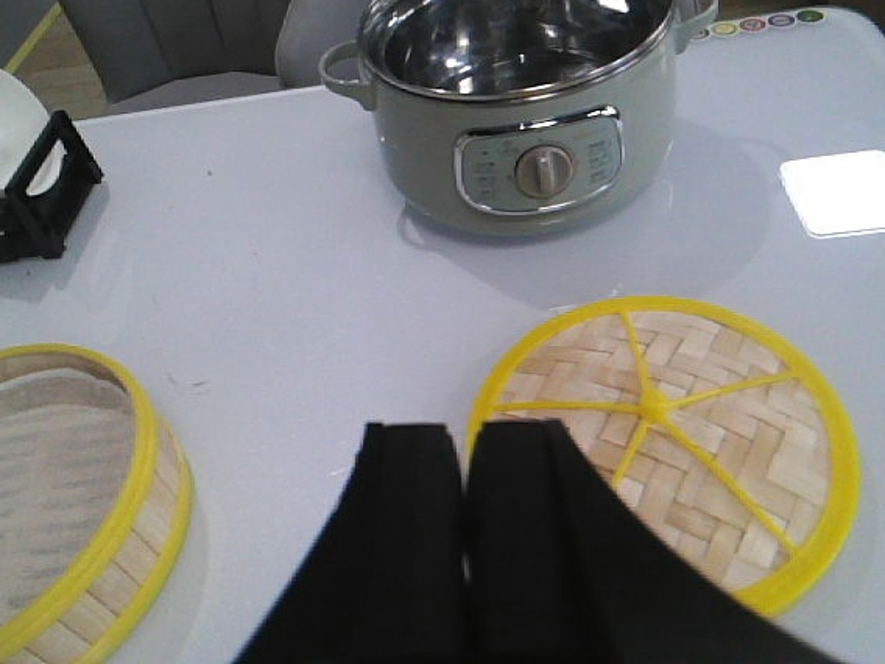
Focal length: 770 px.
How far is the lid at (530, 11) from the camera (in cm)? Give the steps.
Actual size: about 23.3 cm
Opposite edges: (366, 11), (669, 11)
Apparent size = 669 - 366 = 303 px
Depth = focal length * actual size / apparent size = 770 * 23.3 / 303 = 59.2 cm
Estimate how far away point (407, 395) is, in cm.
52.4
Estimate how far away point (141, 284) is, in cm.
64.4
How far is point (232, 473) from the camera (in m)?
0.498
